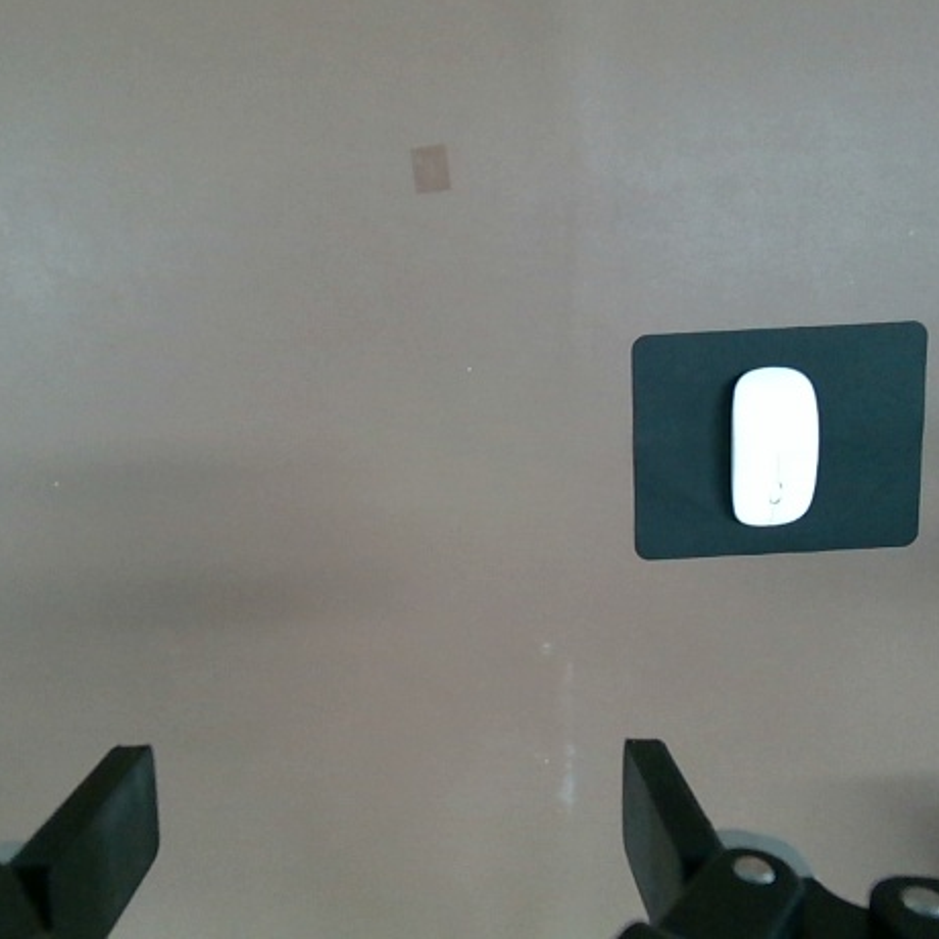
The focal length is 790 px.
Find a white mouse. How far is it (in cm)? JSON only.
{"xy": [774, 403], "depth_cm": 54.8}
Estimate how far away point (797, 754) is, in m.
0.607
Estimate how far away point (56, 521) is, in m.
0.575
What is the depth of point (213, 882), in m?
0.632
